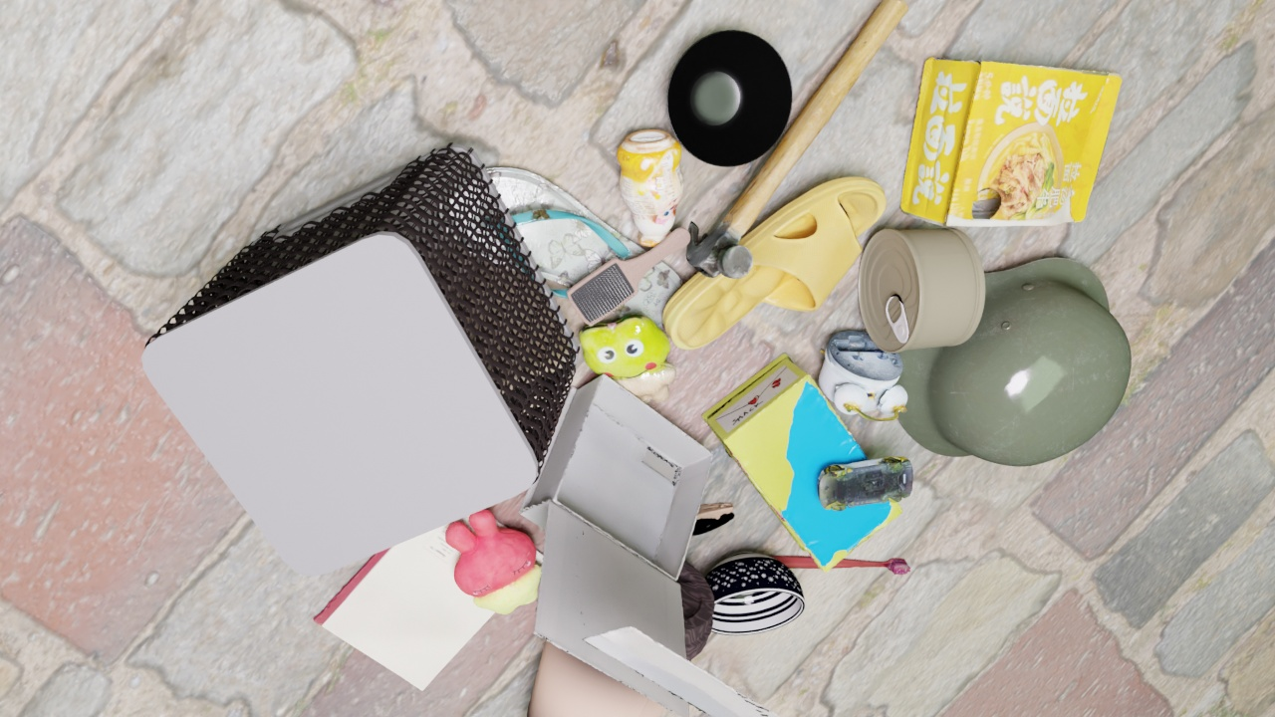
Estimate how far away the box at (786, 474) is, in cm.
101.3
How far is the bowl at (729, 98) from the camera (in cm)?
88.3
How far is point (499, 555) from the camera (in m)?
0.949
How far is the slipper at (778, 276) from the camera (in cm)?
92.0
